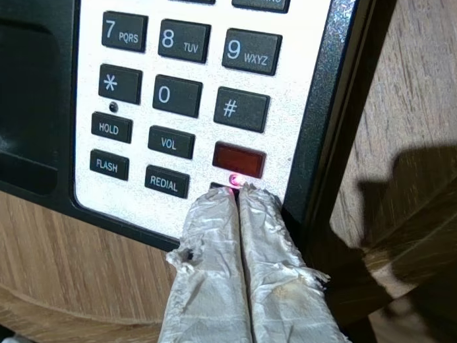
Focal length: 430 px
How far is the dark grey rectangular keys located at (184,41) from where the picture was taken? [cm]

11.9

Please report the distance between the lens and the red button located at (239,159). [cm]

12.3

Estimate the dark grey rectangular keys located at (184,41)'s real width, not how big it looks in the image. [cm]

1.0

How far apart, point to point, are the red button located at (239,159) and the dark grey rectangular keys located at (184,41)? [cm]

3.6

